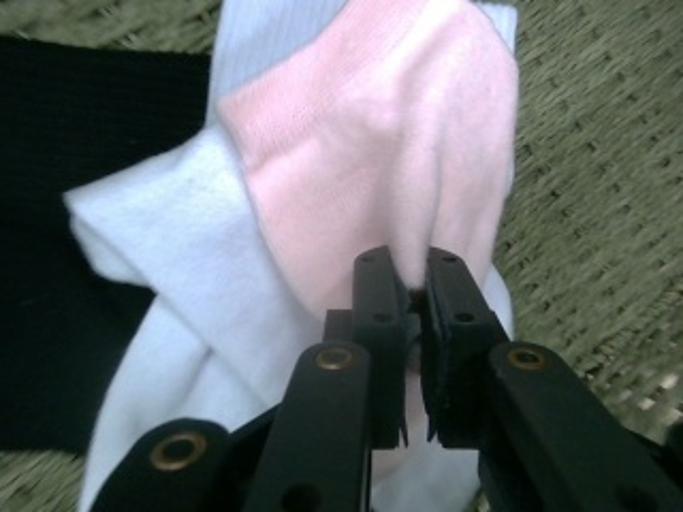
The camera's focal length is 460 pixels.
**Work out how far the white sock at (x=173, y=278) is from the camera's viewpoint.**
12.4 cm.

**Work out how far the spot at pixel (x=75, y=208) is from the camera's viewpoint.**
12.2 cm.

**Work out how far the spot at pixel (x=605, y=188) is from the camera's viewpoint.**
17.5 cm.

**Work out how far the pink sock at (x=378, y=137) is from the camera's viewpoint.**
12.4 cm.

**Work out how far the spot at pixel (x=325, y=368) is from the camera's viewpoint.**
7.0 cm.

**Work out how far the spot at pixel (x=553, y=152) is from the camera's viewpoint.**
17.2 cm.

